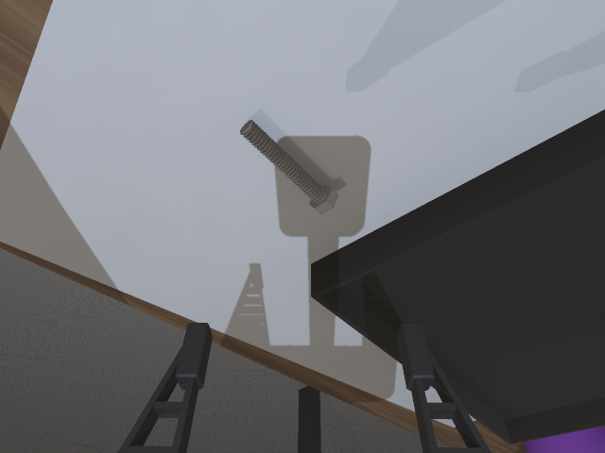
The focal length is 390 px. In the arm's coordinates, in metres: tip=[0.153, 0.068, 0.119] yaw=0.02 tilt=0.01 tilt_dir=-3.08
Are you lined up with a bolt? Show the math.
Bolt: at (290, 168)
Where the gripper would land: (306, 156)
Error right in the picture ≈ -0.007 m
Error up in the picture ≈ 0.000 m
Picture right, in the arm's axes = (cos(yaw), sin(yaw)) = (cos(0.02), sin(0.02)) = (1.000, 0.020)
Picture up, in the arm's axes = (-sin(yaw), cos(yaw)) = (-0.020, 1.000)
Move = error right × picture right + error up × picture up = -0.007 × (1.000, 0.020) + 0.000 × (-0.020, 1.000) = (-0.007, 0.000) m
Target = tip + move = (0.153, 0.068) + (-0.007, 0.000) = (0.146, 0.068) m
Distance to move = √((-0.007)² + 0.000²) = 0.007 m
Lined up (within 0.02 m)? 0.007 < 0.02, so yes
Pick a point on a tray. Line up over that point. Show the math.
Tray: at (496, 287)
Where the gripper would land: (306, 156)
Error right in the picture ≈ 0.116 m
Error up in the picture ≈ -0.092 m
Picture right, in the arm's axes = (cos(yaw), sin(yaw)) = (cos(0.02), sin(0.02)) = (1.000, 0.020)
Picture up, in the arm's axes = (-sin(yaw), cos(yaw)) = (-0.020, 1.000)
Move = error right × picture right + error up × picture up = 0.116 × (1.000, 0.020) + (-0.092) × (-0.020, 1.000) = (0.118, -0.090) m
Target = tip + move = (0.153, 0.068) + (0.118, -0.090) = (0.271, -0.022) m
Distance to move = √(0.118² + (-0.090)²) = 0.148 m
Lined up before the move (within 0.02 m)? 0.148 ≥ 0.02, so no
